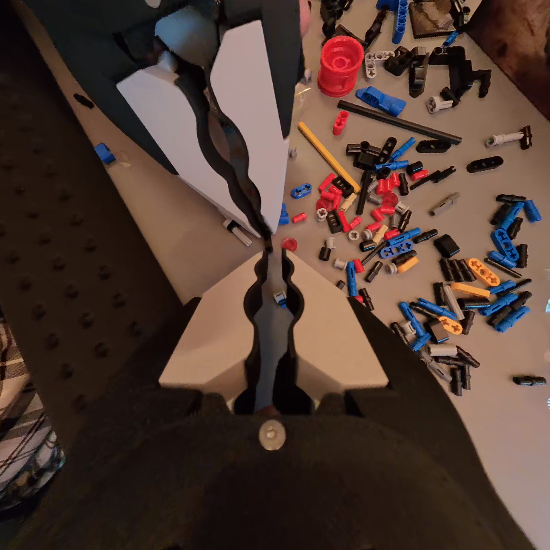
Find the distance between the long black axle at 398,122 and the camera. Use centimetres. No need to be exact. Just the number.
17
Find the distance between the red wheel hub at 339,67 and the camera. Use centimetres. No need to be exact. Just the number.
18
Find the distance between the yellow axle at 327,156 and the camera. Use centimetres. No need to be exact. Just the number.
17
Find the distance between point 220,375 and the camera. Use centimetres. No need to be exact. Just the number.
6
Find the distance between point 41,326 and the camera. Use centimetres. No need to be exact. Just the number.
15
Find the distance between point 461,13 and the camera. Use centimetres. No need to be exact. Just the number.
18
